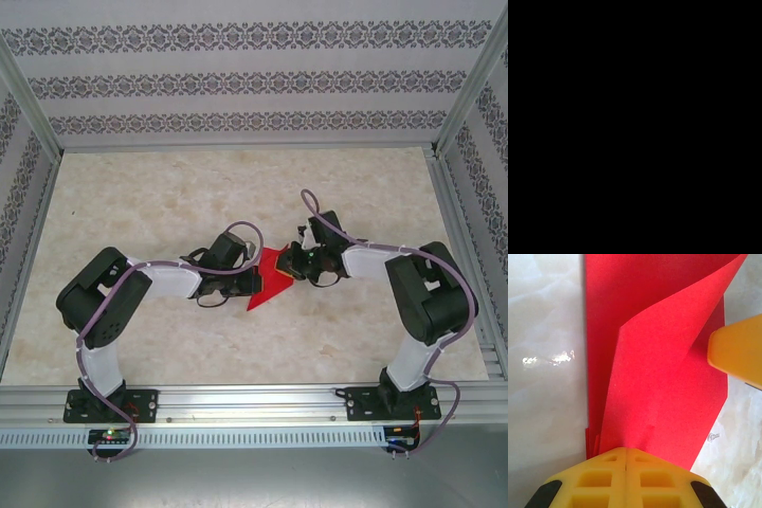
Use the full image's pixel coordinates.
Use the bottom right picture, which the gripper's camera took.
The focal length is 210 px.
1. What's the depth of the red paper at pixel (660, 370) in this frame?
around 10.7 cm
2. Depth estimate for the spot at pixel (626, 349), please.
around 9.4 cm
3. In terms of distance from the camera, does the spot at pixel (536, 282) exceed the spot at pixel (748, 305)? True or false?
false
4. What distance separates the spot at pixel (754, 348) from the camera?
around 7.0 cm
